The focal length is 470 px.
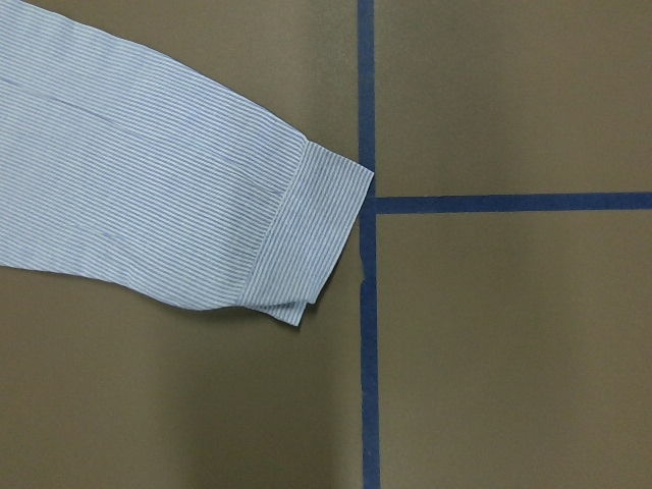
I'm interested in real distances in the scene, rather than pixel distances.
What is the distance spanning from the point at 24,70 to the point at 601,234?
1.199 ft

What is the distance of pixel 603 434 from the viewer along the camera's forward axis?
262 millimetres

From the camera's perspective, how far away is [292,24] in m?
0.288

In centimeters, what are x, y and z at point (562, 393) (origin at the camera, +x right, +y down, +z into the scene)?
(13.3, 8.5, 26.5)

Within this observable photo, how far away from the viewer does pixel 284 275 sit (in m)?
0.270

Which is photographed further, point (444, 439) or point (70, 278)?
point (70, 278)

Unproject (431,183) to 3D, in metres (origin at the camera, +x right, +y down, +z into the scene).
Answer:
(0.061, -0.035, 0.277)

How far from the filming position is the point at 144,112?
288mm

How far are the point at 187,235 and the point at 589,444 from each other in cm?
25.8

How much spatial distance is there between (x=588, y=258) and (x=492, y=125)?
94mm

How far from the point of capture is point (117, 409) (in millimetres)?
281

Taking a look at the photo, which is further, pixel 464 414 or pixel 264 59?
pixel 264 59

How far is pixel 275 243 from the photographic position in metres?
0.273

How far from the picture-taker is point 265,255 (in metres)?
0.272

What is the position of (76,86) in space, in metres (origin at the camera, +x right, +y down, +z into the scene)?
(-0.157, -0.099, 0.295)

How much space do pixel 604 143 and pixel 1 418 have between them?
0.394m

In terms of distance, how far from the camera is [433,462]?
0.877ft

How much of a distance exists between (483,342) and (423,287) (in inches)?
1.81

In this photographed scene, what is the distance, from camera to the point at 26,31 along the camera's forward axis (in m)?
0.300

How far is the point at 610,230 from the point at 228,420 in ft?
0.808
